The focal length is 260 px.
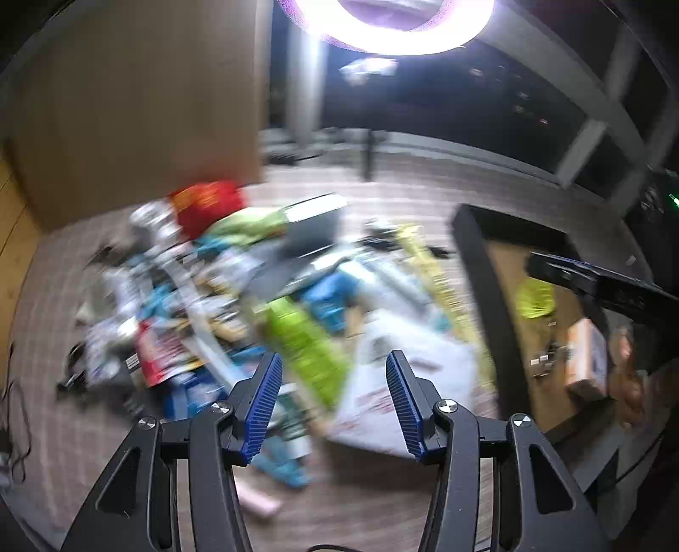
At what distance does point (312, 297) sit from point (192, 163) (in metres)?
0.28

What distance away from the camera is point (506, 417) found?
233 mm

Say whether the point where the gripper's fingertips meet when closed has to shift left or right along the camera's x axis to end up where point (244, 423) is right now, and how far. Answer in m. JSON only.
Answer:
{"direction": "left", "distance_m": 0.028}

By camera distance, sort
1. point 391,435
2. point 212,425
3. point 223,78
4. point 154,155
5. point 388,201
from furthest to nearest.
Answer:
point 388,201
point 154,155
point 223,78
point 391,435
point 212,425

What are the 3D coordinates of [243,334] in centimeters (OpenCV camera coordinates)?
(-9.6, 4.9, 26.0)

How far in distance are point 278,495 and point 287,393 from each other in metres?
0.11

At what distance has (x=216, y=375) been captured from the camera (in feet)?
0.73

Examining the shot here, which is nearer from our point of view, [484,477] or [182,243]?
[484,477]

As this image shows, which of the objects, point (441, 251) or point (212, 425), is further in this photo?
point (441, 251)

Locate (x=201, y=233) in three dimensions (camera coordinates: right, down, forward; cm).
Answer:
(-17.5, -7.1, 30.5)

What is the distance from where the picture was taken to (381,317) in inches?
9.49

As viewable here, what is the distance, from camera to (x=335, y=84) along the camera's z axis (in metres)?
0.37

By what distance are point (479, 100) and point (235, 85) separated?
1.780 feet

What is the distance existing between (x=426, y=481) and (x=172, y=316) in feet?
1.06

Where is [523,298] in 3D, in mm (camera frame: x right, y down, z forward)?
(288, 16, 325)

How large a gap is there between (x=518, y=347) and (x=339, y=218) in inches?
10.08

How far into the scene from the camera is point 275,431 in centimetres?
22.2

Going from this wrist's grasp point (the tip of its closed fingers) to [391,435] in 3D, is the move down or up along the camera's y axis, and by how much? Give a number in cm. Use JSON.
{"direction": "down", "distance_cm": 8.7}

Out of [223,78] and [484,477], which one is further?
[223,78]

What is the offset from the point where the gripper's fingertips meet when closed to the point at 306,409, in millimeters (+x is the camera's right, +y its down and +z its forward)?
(-28, 84, 105)

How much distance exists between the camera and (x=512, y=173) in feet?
1.92

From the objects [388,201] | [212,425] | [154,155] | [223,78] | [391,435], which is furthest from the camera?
[388,201]

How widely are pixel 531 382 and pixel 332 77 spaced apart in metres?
0.59

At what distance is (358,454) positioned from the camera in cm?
22.4

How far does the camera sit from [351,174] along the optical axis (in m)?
0.44

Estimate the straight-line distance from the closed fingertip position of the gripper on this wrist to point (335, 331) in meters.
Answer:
0.15

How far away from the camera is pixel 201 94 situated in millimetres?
248
